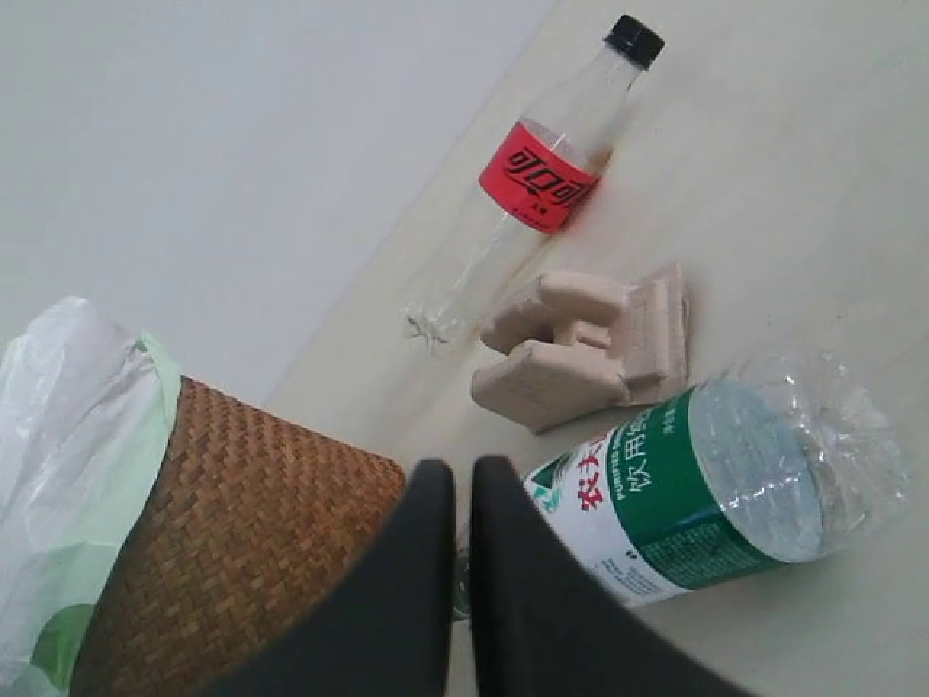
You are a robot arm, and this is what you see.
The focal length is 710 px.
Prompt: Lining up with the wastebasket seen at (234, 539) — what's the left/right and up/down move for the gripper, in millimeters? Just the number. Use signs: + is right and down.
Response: [-122, 180]

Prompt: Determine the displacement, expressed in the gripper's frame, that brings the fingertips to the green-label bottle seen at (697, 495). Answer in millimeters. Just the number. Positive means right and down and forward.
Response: [75, 59, 89]

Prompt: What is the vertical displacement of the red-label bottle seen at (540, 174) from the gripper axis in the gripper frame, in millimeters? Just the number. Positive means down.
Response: -3

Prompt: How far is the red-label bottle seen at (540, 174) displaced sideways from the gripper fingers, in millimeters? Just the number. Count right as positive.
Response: 51

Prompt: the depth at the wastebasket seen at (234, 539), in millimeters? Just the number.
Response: 395

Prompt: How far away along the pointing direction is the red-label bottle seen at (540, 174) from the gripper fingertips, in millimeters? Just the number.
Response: 330

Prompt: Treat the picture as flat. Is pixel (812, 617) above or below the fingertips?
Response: below

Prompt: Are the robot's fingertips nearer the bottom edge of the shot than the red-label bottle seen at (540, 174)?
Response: yes

